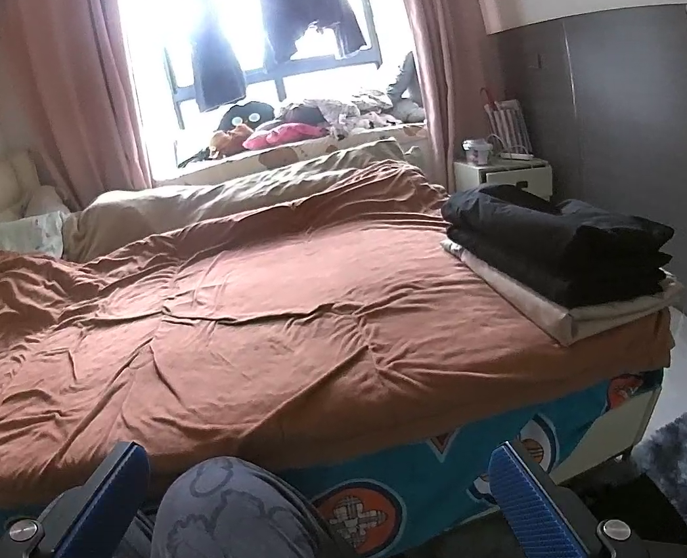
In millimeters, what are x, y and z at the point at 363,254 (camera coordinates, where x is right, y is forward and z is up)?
(36, 752, 45)

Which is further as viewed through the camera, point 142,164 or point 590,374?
point 142,164

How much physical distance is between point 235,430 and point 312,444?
0.268ft

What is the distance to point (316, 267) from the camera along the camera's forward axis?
72.2 centimetres

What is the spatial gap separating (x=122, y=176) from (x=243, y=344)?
3.872 ft

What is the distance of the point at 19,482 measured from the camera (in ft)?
1.075

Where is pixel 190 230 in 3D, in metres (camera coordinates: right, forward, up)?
(-0.348, 0.900, 0.117)

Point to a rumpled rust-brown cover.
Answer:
(226, 331)

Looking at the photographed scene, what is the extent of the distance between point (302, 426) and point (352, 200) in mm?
649

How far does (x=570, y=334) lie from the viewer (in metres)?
0.438

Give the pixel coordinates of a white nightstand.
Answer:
[502,174]

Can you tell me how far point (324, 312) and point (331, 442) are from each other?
0.667 feet

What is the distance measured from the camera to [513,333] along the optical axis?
0.469 metres

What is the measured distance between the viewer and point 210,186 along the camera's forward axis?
108.5 cm

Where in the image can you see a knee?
[240, 555]

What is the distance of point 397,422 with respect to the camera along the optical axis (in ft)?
1.351

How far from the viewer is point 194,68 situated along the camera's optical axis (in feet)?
4.915

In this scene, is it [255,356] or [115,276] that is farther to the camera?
[115,276]

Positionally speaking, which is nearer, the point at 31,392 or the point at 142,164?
the point at 31,392

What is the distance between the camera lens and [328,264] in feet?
2.395
